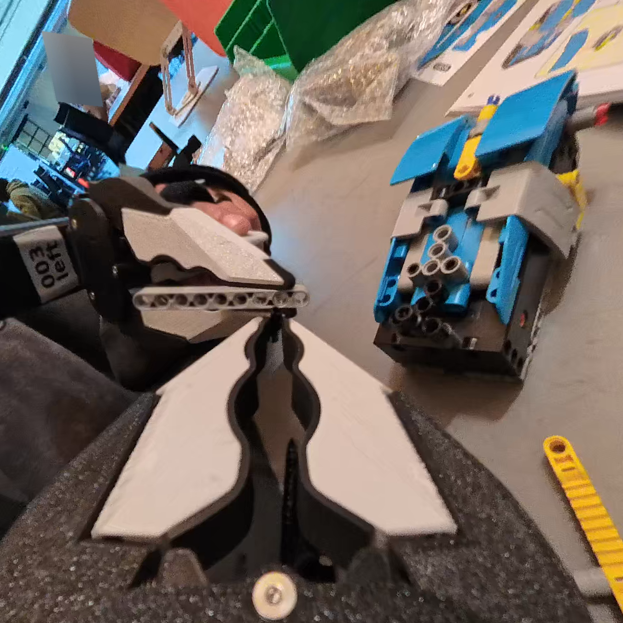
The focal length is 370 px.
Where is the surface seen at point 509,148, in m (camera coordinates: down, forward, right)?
(-0.064, 0.169, 0.079)

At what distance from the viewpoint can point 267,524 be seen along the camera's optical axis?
182 mm

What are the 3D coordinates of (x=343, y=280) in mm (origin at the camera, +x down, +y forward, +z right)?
(-20, 269, 21)

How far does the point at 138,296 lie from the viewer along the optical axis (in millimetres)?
148

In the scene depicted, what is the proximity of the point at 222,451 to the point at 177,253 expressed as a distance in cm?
11.8

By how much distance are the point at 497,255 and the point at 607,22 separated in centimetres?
16.3

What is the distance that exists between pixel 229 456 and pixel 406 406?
44 millimetres

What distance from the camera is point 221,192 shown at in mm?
261

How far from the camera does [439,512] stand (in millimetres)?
65

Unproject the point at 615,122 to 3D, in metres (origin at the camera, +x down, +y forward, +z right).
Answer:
(-0.085, 0.200, 0.141)

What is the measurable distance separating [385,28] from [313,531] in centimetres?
36.6

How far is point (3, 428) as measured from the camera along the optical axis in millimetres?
207

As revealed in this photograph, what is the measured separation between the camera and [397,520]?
62 mm

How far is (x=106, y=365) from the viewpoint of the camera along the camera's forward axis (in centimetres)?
35.7

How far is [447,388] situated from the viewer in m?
0.178

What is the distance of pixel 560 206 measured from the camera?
0.518 ft
